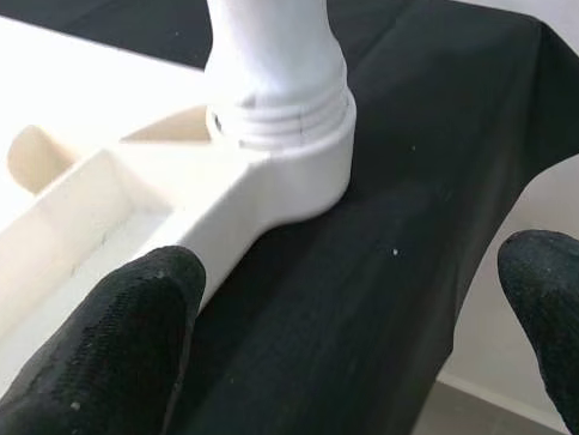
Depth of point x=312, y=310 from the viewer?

approximately 21.8 cm

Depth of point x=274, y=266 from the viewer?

approximately 23.1 cm

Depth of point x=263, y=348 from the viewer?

approximately 20.7 cm

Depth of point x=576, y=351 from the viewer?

approximately 7.4 cm

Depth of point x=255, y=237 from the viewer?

approximately 23.7 cm

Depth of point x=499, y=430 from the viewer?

approximately 83.2 cm

